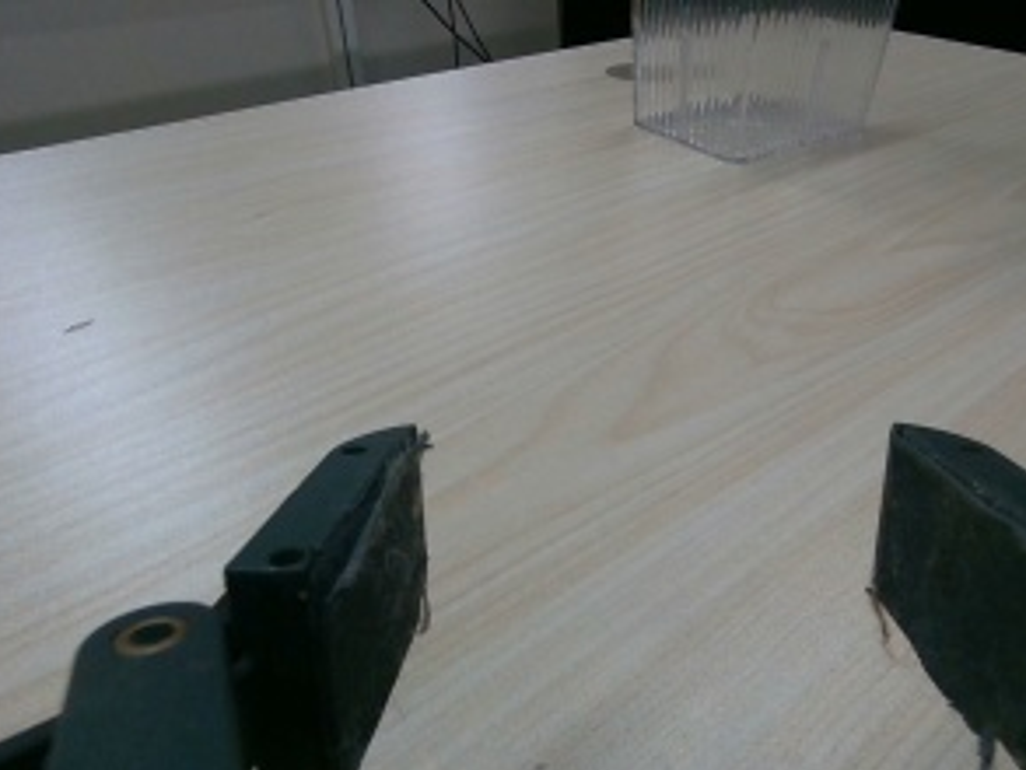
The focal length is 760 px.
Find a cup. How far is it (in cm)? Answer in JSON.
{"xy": [761, 68], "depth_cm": 34.0}
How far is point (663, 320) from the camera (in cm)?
25.1
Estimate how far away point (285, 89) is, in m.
1.437
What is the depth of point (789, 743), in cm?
13.5
